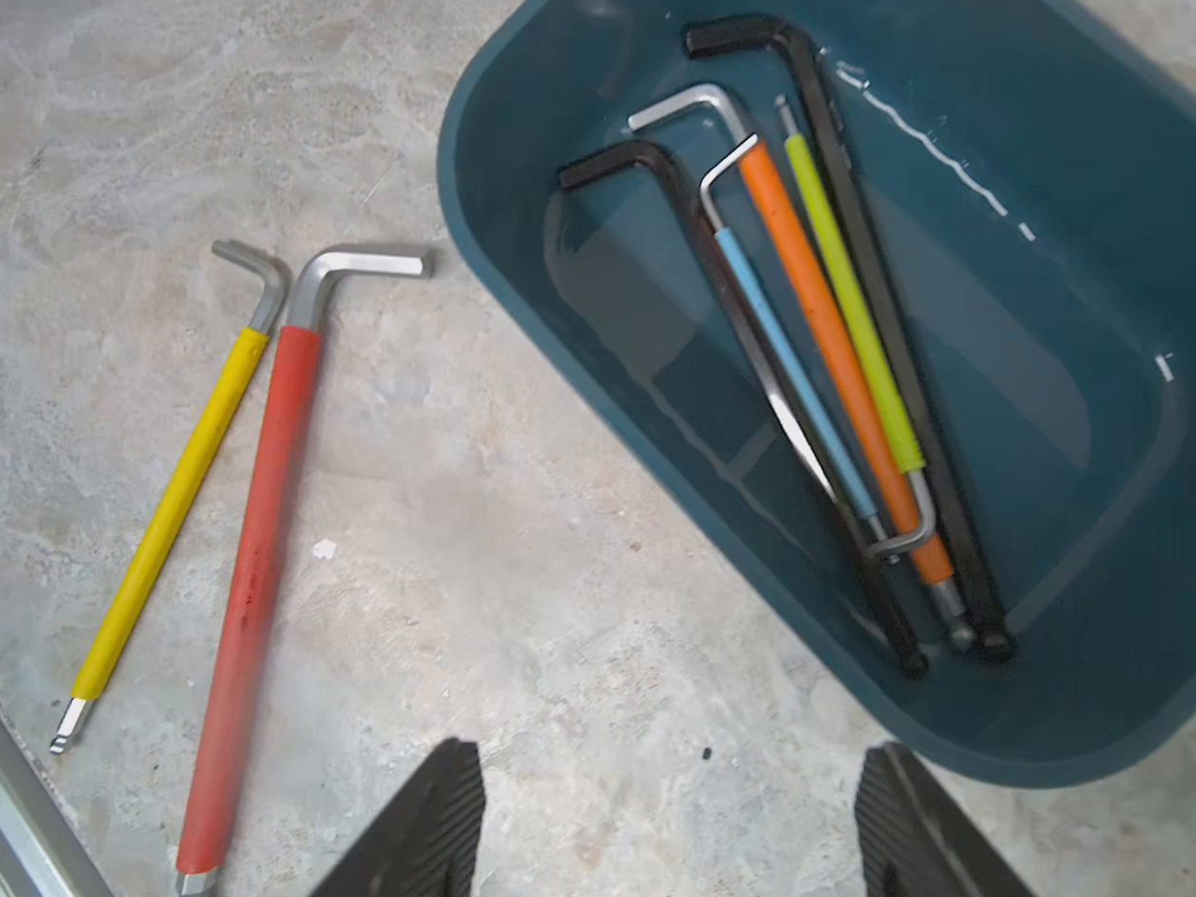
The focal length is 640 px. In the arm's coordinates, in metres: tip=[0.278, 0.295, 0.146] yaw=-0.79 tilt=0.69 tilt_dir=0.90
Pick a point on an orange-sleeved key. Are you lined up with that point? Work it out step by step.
Orange-sleeved key: at (843, 360)
Going straight down, the gripper lands at: (710, 643)
Error right in the image ≈ 0.048 m
Error up in the image ≈ 0.089 m
Image right, in the arm's axes = (cos(yaw), sin(yaw)) = (cos(-0.79), sin(-0.79)) = (0.704, -0.710)
Image up, in the arm's axes = (-sin(yaw), cos(yaw)) = (0.710, 0.704)
Move = error right · image right + error up · image up = 0.048 · (0.704, -0.710) + 0.089 · (0.710, 0.704) = (0.097, 0.029) m
Goal = tip + move = (0.278, 0.295) + (0.097, 0.029) = (0.375, 0.324) m
Distance to move = √(0.097² + 0.029²) = 0.101 m
Lined up (within 0.02 m)? 0.101 ≥ 0.02, so no
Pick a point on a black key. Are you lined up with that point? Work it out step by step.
Black key: at (731, 38)
Going straight down, the gripper lands at: (710, 643)
Error right in the image ≈ 0.011 m
Error up in the image ≈ 0.207 m
Image right, in the arm's axes = (cos(yaw), sin(yaw)) = (cos(-0.79), sin(-0.79)) = (0.704, -0.710)
Image up, in the arm's axes = (-sin(yaw), cos(yaw)) = (0.710, 0.704)
Move = error right · image right + error up · image up = 0.011 · (0.704, -0.710) + 0.207 · (0.710, 0.704) = (0.155, 0.138) m
Goal = tip + move = (0.278, 0.295) + (0.155, 0.138) = (0.433, 0.433) m
Distance to move = √(0.155² + 0.138²) = 0.208 m
Lined up (within 0.02 m)? 0.208 ≥ 0.02, so no
